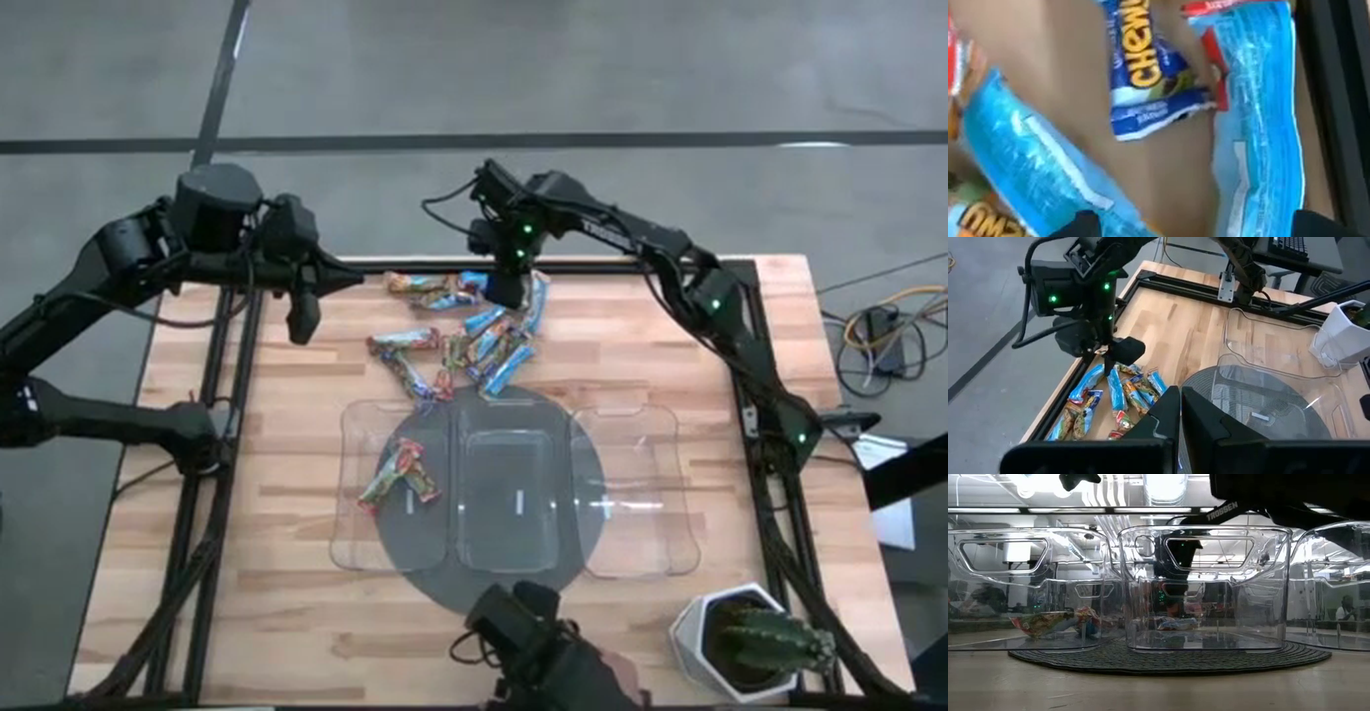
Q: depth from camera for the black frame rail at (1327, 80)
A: Along the camera's viewing axis, the black frame rail at (1327, 80) is 15.7 centimetres out.
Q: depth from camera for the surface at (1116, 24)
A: Along the camera's viewing axis, the surface at (1116, 24) is 14.7 centimetres out.
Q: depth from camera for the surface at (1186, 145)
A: Along the camera's viewing axis, the surface at (1186, 145) is 17.0 centimetres out.
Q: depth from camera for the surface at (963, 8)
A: Along the camera's viewing axis, the surface at (963, 8) is 17.7 centimetres out.
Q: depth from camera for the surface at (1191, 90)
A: Along the camera's viewing axis, the surface at (1191, 90) is 15.8 centimetres out.
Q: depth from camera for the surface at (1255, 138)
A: Along the camera's viewing axis, the surface at (1255, 138) is 14.4 centimetres out.
